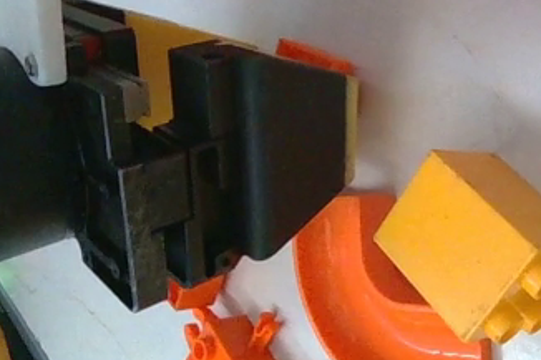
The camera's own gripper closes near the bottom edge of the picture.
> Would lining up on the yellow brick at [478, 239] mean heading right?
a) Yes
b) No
a
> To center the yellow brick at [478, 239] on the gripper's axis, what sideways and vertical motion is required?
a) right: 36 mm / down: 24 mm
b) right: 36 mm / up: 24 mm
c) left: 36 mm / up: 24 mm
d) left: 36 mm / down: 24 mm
a
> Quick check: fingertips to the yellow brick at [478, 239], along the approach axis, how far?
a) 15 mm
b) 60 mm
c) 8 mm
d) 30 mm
b
